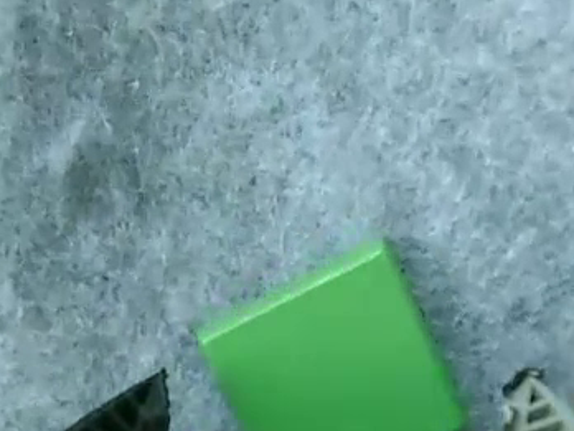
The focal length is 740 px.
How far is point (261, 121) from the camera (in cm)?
13.2
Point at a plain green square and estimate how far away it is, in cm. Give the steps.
Position in the image: (330, 370)
Opposite edges: (241, 422), (427, 331)
Apparent span = sqrt((427 - 241)^2 + (422 - 331)^2) = 207 px
Actual span ≈ 3.5 cm
Distance = focal length * actual span / apparent span = 740 * 3.5 / 207 = 12.5 cm
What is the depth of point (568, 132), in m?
0.126
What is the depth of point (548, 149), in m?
0.127
